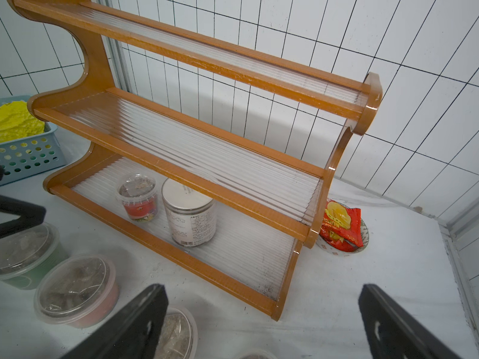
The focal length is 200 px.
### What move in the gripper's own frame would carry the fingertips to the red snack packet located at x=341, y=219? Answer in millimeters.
It's 161 millimetres to the right, 168 millimetres down and 280 millimetres forward in the gripper's frame.

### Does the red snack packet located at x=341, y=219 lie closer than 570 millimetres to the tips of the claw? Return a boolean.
true

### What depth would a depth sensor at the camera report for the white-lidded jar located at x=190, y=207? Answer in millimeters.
About 300 millimetres from the camera.

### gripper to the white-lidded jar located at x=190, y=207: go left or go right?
Easy: left.

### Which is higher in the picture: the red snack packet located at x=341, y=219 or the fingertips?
The red snack packet located at x=341, y=219 is higher in the picture.

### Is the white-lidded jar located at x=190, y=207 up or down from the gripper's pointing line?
You'd move down.

